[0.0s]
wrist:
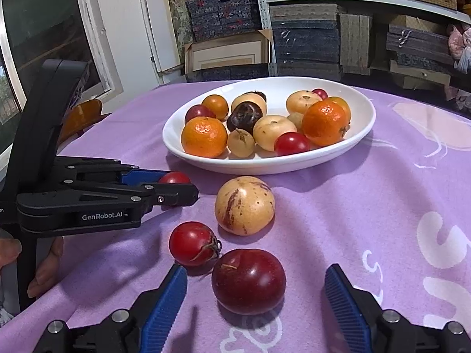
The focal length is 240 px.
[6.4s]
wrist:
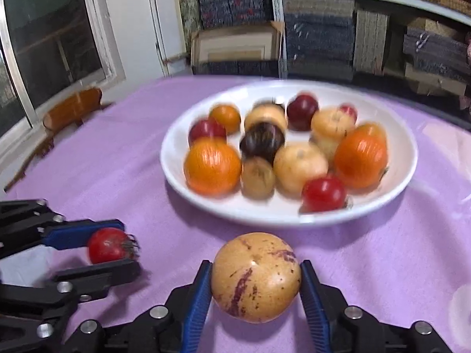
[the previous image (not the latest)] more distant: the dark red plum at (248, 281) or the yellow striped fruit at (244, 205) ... The yellow striped fruit
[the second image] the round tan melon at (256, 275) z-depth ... 10 cm
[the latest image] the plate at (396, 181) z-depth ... 16 cm
